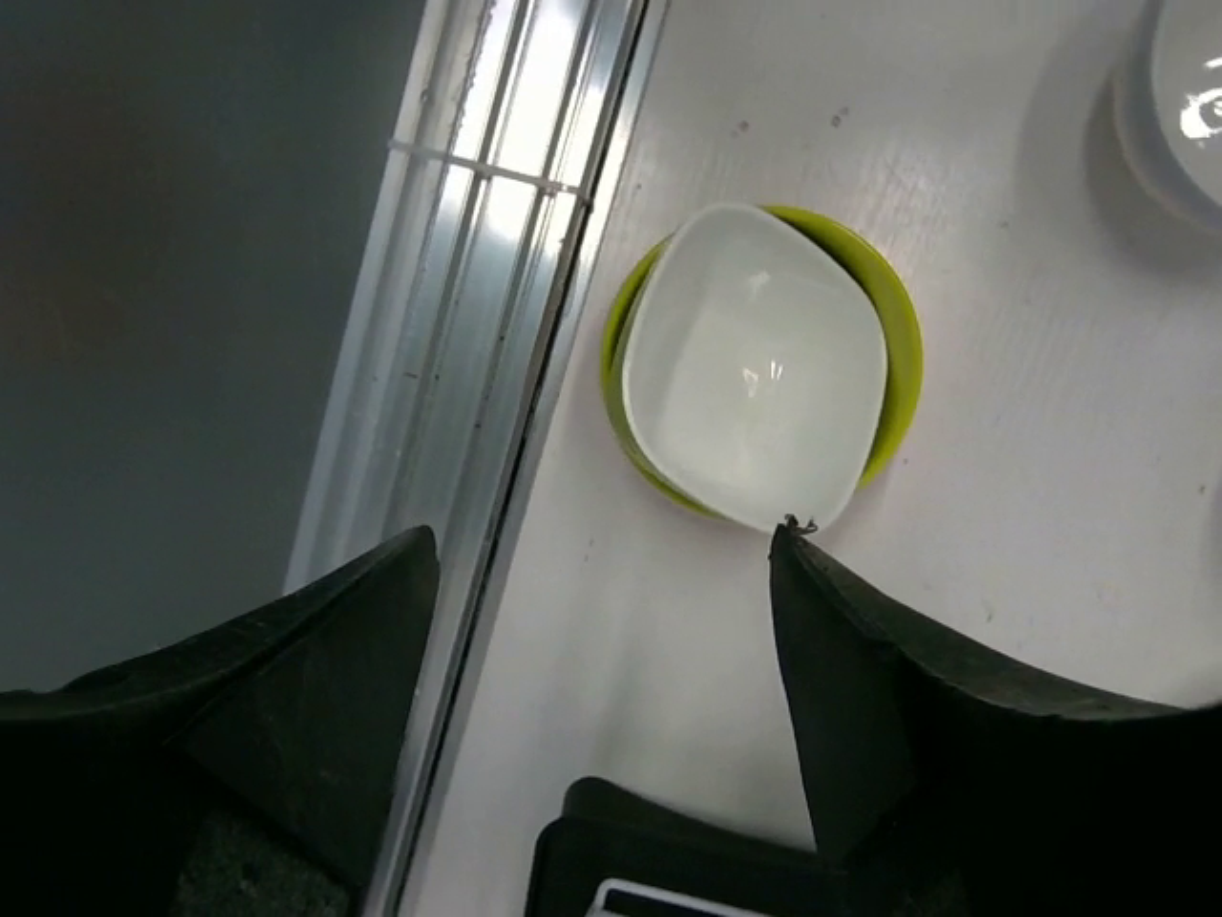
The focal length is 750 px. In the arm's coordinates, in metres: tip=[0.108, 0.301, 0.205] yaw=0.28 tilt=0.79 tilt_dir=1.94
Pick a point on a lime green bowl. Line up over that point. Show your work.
Lime green bowl: at (833, 237)
Spot straight below the gripper: (657, 458)
Offset right in the picture ≈ 0.066 m
Offset up in the picture ≈ 0.084 m
Picture right, in the arm's axes = (cos(yaw), sin(yaw)) = (cos(0.28), sin(0.28)) = (0.961, 0.276)
Picture up, in the arm's axes = (-sin(yaw), cos(yaw)) = (-0.276, 0.961)
Move = offset right * picture right + offset up * picture up = 0.066 * (0.961, 0.276) + 0.084 * (-0.276, 0.961) = (0.040, 0.099) m
Goal = tip + move = (0.108, 0.301) + (0.040, 0.099) = (0.148, 0.400) m
Length of the move = sqrt(0.040^2 + 0.099^2) = 0.107 m
Already lined up (within 0.02 m)? 0.107 >= 0.02, so no
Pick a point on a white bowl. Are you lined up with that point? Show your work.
White bowl: at (753, 381)
Spot straight below the gripper: (657, 458)
Offset right in the picture ≈ 0.040 m
Offset up in the picture ≈ 0.033 m
Picture right, in the arm's axes = (cos(yaw), sin(yaw)) = (cos(0.28), sin(0.28)) = (0.961, 0.276)
Picture up, in the arm's axes = (-sin(yaw), cos(yaw)) = (-0.276, 0.961)
Move = offset right * picture right + offset up * picture up = 0.040 * (0.961, 0.276) + 0.033 * (-0.276, 0.961) = (0.029, 0.043) m
Goal = tip + move = (0.108, 0.301) + (0.029, 0.043) = (0.137, 0.344) m
Length of the move = sqrt(0.029^2 + 0.043^2) = 0.052 m
Lined up (within 0.02 m)? 0.052 >= 0.02, so no
